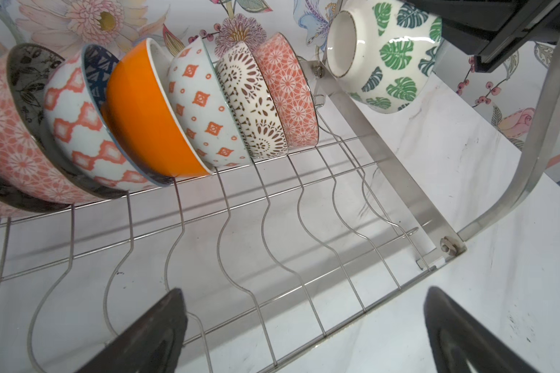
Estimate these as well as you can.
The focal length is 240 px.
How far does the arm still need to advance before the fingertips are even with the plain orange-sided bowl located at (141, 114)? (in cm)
10.0

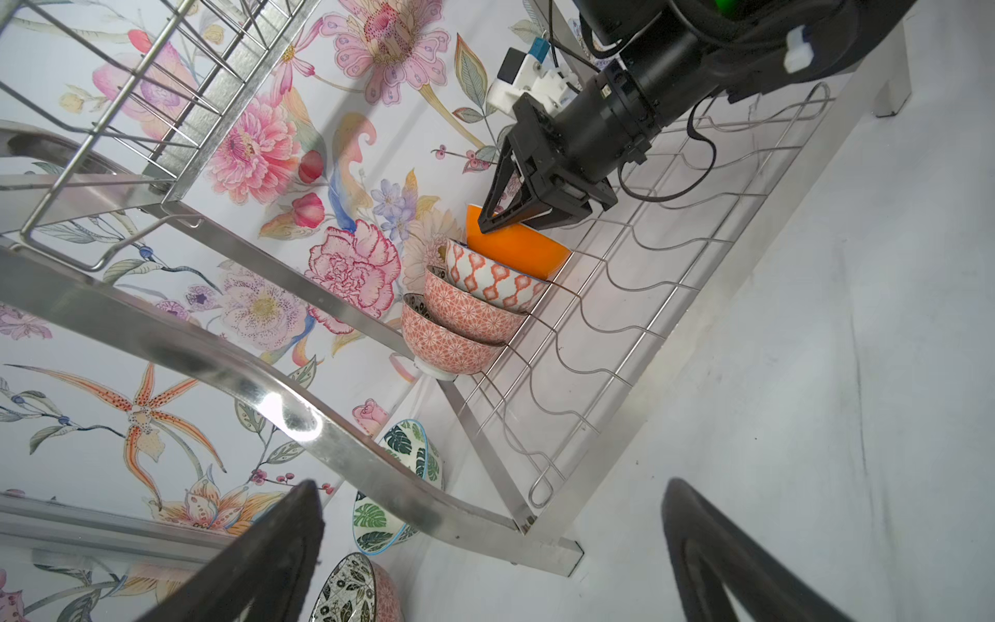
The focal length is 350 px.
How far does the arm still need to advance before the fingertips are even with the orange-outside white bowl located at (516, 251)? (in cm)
23.1

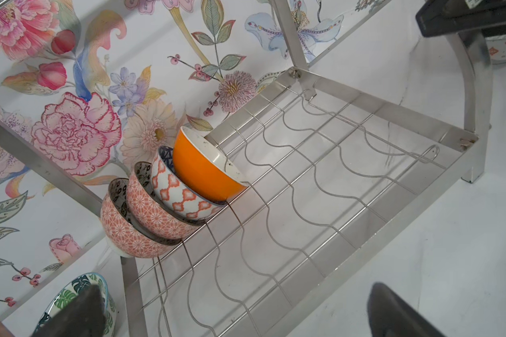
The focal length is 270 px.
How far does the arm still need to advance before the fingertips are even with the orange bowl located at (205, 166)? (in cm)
20.3

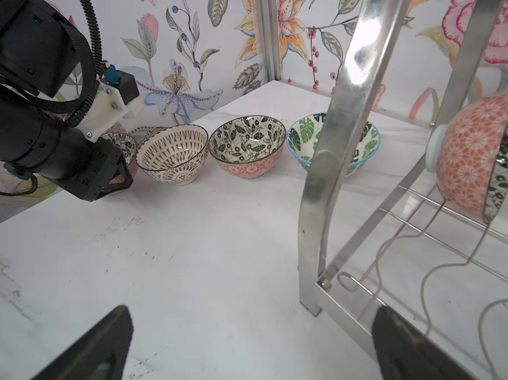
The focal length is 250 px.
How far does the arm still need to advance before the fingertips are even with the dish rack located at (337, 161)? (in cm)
6.9

